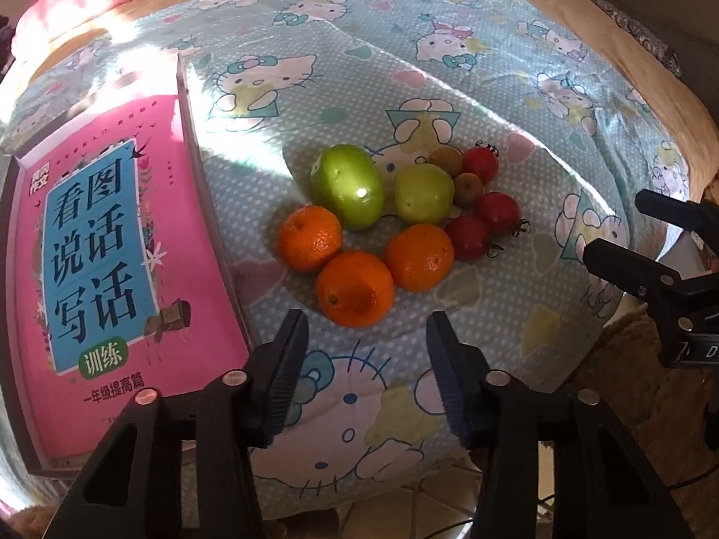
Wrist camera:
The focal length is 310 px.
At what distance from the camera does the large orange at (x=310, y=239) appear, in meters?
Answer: ~0.162 meters
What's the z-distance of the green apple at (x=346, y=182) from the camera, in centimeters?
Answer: ~17.3 centimeters
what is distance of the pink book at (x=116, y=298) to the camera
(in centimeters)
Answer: ~14.6 centimeters
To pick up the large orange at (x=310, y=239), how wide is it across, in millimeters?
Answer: ~37 millimeters
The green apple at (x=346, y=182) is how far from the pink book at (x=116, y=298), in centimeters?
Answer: ~16.4 centimeters
